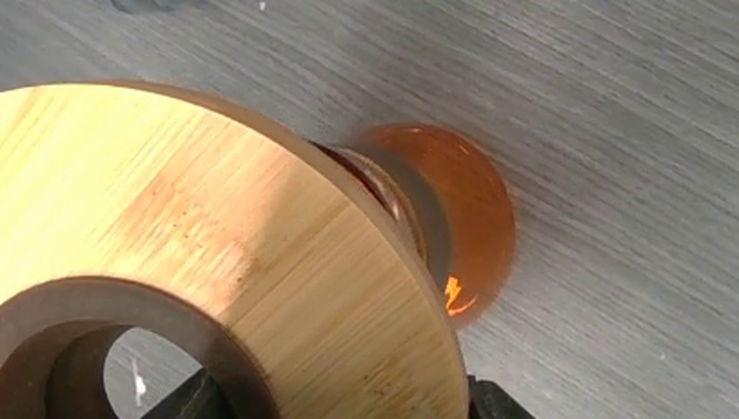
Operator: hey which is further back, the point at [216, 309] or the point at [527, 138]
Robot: The point at [527, 138]
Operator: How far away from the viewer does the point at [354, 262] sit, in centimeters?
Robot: 11.6 cm
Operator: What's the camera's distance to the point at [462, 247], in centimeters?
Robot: 28.5 cm
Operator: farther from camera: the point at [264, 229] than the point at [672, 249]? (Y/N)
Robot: N
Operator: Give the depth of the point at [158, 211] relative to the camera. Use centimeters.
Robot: 11.9 cm
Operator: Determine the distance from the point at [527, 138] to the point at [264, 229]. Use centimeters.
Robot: 21.5 cm
